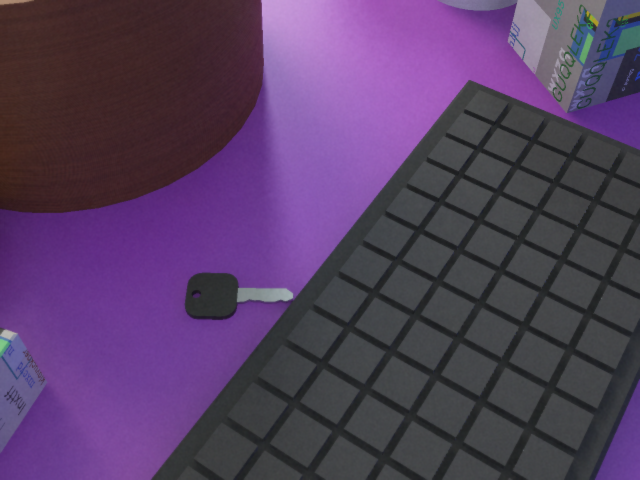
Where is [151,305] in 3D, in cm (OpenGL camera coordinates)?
(-7.1, -2.8, -32.7)

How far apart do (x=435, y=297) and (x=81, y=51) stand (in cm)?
16.6

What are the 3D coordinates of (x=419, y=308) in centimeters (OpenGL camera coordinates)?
(4.0, -2.7, -31.0)

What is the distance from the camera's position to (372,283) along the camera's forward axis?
0.314 meters

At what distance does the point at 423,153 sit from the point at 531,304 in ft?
0.302

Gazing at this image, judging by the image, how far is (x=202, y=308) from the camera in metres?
0.323

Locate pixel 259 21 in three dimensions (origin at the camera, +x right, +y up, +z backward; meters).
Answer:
(-0.029, 0.106, -0.376)

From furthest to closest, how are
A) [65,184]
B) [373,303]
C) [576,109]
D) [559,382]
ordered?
[576,109]
[65,184]
[373,303]
[559,382]

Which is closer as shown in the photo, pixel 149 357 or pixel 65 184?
pixel 149 357

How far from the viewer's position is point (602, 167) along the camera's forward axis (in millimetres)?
352

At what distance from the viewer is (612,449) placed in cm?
29.0

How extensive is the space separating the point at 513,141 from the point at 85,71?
193 mm

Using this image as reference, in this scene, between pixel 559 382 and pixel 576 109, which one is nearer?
pixel 559 382

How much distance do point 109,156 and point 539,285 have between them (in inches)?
7.46

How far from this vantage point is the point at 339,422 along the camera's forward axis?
280 millimetres

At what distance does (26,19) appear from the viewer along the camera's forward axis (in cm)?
27.0

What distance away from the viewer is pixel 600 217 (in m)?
0.335

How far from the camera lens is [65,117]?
31.0 cm

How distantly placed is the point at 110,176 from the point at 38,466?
127mm

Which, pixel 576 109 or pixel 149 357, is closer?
pixel 149 357

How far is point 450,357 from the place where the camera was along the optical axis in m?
0.297

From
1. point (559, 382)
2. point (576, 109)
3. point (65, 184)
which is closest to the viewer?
point (559, 382)

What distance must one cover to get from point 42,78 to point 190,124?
74 mm
